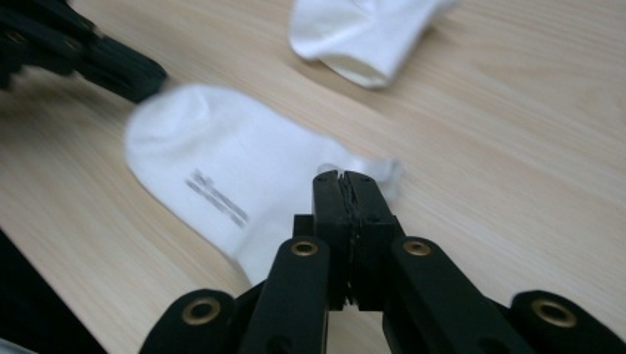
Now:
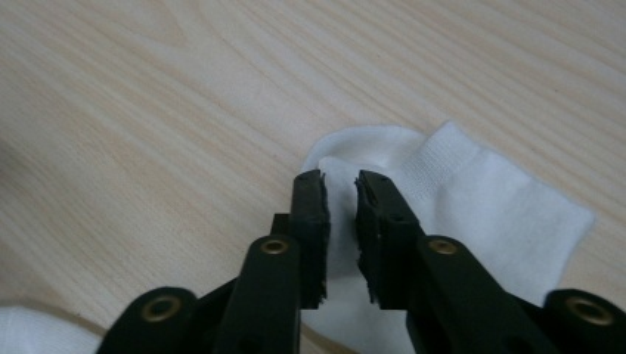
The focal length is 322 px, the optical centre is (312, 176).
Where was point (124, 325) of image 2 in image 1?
on the gripper
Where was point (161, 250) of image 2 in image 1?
[233, 54]
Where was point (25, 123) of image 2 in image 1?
[163, 16]
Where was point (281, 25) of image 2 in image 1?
out of view
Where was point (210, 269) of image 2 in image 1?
[259, 59]
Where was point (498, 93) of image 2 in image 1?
out of view
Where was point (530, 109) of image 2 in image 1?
out of view
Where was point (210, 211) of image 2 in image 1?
[258, 38]
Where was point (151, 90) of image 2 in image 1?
out of view
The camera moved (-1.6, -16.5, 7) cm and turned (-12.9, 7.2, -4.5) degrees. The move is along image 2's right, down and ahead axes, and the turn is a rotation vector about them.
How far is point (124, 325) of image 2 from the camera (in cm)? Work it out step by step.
In image 1: it moves with the camera, so can't triangulate
Depth by eye ≈ 5.2 cm
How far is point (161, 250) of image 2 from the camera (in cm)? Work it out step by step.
In image 1: (233, 54)
Lens distortion: small
With the camera's turn undone = (233, 54) rotated by (12.9, -7.2, 4.5) degrees = (190, -55)
Disparity in y = -55 − 250 = -305 px
Pixels from centre = -55 − 176 = -231 px
Depth = (focal length × move down − pixels from centre × move ahead) ÷ disparity = (322 × (-16.5) − (-231) × 7) ÷ (-305) = (-5313 − (-1617)) ÷ (-305) = -3696 ÷ (-305) = 12.1 cm
